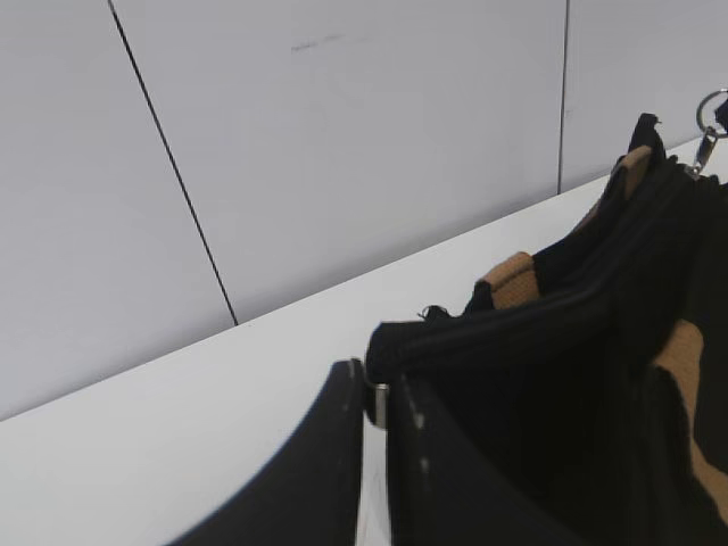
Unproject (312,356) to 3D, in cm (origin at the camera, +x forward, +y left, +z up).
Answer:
(48.5, 4.5, -8.9)

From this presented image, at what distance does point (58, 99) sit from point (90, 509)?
11.24 inches

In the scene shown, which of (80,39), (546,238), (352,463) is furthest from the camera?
(546,238)

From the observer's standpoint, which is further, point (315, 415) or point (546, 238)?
point (546, 238)

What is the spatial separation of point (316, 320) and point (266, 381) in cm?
7.8

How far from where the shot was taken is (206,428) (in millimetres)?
440

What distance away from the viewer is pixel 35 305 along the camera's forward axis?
0.45 metres

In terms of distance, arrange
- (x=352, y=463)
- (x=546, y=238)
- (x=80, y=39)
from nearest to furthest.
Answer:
(x=352, y=463), (x=80, y=39), (x=546, y=238)

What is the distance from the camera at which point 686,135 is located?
0.68 meters

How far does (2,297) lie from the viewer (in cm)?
43.7

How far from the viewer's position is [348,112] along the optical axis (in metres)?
0.48

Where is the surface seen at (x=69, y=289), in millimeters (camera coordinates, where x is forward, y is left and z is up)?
(458, 239, -28)

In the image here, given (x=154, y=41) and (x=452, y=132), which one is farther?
(x=452, y=132)

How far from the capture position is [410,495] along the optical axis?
2.88 inches

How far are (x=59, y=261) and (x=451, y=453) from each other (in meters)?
0.44

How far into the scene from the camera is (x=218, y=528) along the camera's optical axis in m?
0.06

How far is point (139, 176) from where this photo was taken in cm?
43.5

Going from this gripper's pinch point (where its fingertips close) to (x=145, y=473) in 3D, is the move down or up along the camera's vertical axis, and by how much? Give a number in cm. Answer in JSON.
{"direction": "down", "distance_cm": 12.9}

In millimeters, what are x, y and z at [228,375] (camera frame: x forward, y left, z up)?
(483, 117, -105)

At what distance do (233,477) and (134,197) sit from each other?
22.5 cm

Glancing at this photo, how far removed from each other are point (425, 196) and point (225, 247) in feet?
0.67

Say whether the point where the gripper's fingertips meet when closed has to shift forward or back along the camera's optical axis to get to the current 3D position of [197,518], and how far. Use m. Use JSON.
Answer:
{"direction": "forward", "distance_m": 0.258}

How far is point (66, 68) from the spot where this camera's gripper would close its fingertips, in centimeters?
36.0

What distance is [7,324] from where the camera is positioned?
0.45m

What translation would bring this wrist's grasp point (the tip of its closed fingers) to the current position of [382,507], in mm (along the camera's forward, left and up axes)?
(245, -10, -133)

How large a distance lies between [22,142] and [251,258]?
201 mm
